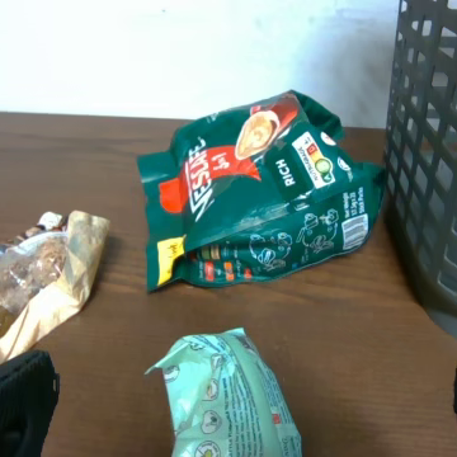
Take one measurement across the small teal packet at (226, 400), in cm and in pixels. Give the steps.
Physical span: about 6.0 cm
Edge pixels: (172, 417), (279, 385)
Apparent span = sqrt((279 - 172)^2 + (417 - 385)^2) = 112 px
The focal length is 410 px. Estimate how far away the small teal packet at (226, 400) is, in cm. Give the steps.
Depth = focal length * physical span / apparent span = 410 * 6.0 / 112 = 22.0 cm
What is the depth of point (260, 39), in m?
0.54
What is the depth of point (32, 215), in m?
0.41
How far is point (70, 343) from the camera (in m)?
0.29
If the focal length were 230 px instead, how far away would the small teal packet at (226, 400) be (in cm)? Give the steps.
Depth = focal length * physical span / apparent span = 230 * 6.0 / 112 = 12.3 cm
